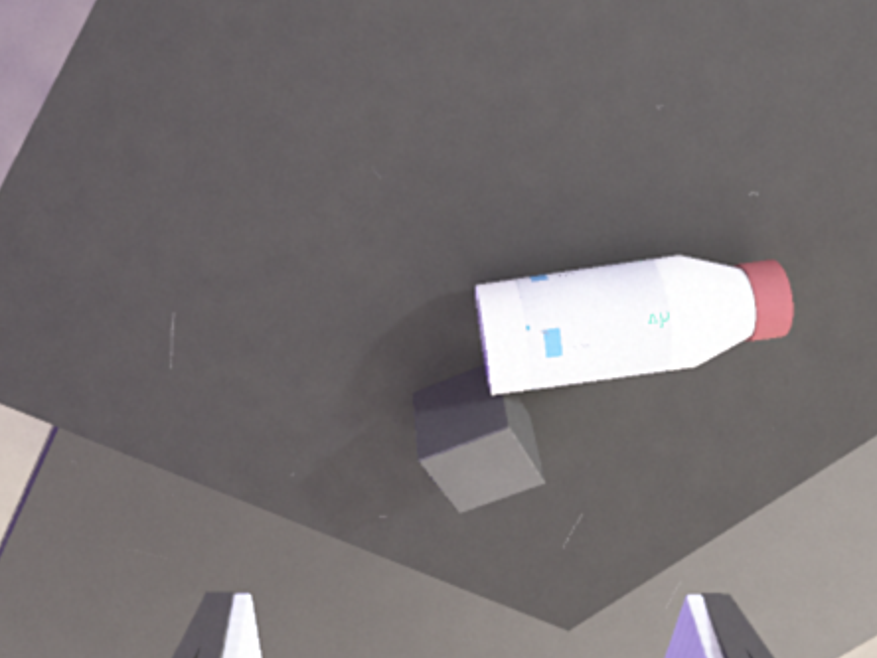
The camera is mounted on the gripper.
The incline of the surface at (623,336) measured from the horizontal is 25°.
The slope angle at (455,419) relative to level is 90°.
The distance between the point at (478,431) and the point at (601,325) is 69 mm.
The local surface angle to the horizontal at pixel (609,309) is 54°.
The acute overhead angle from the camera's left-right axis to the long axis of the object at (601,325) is 7°.
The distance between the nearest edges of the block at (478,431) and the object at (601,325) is 10 mm.
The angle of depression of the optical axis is 50°.
